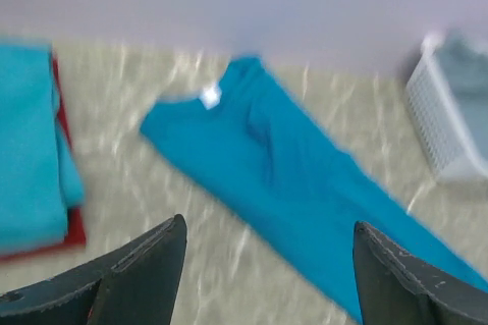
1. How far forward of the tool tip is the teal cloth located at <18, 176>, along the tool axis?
Close to 131 mm.
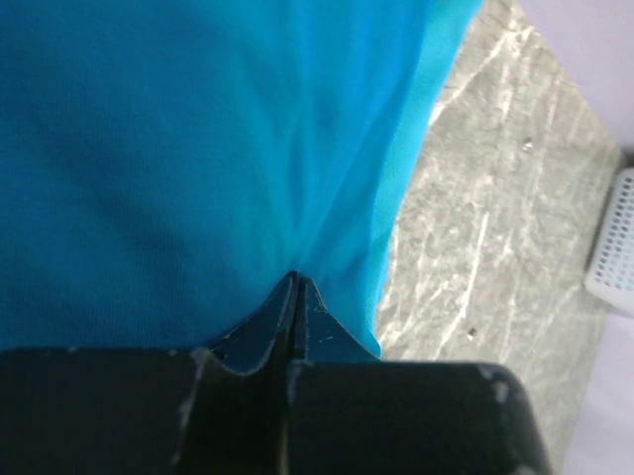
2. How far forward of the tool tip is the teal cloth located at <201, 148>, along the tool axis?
Close to 40 mm.
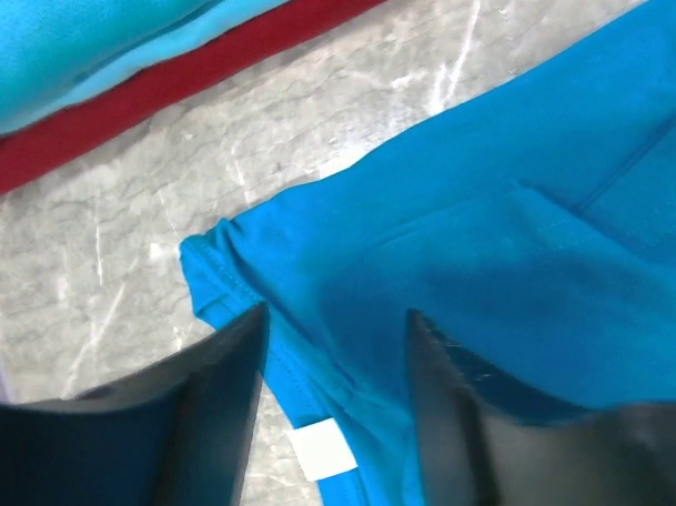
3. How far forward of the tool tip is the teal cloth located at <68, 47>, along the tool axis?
Close to 46 mm.
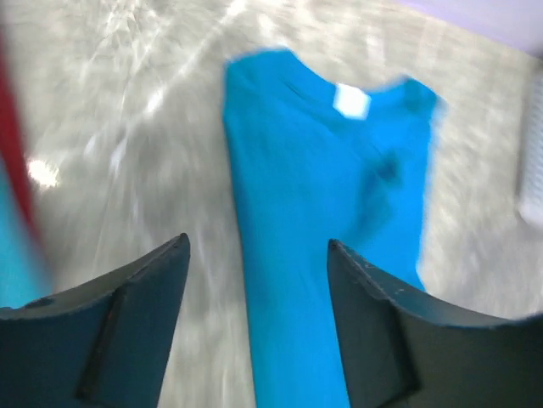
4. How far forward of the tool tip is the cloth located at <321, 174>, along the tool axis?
Close to 118 mm.
